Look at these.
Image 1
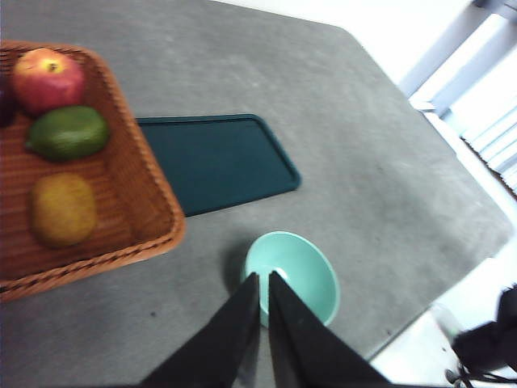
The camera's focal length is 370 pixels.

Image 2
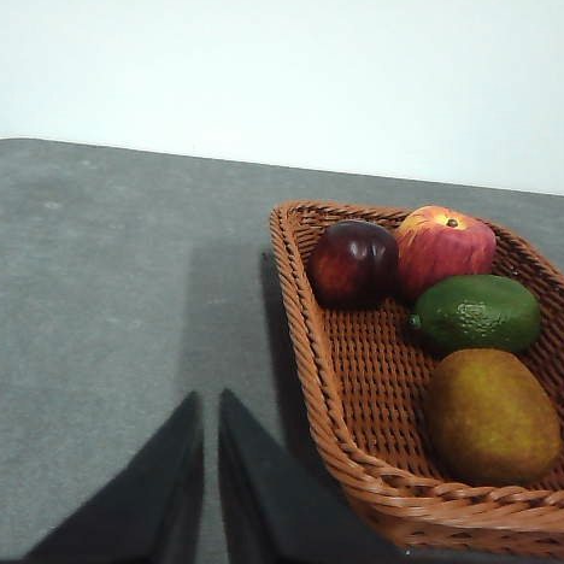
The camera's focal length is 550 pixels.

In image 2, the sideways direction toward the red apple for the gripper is right.
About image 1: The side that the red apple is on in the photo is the left.
